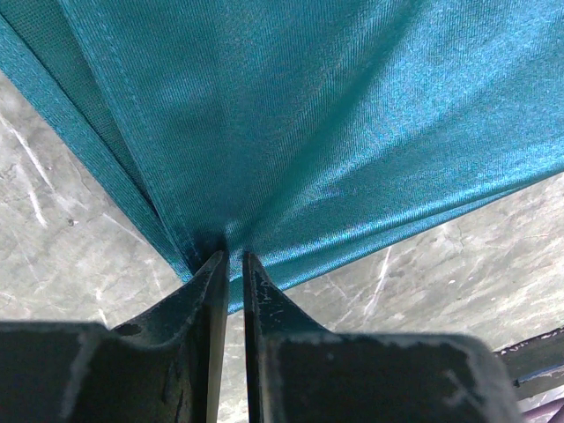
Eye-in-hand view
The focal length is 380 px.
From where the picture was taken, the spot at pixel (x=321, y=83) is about 11.2 cm away.
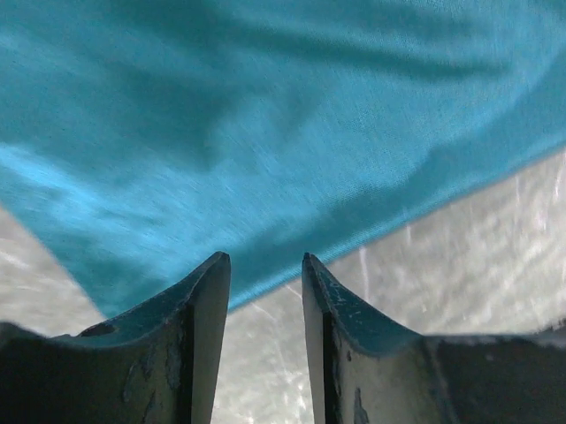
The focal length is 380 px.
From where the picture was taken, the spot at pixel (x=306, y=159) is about 18.6 cm away.
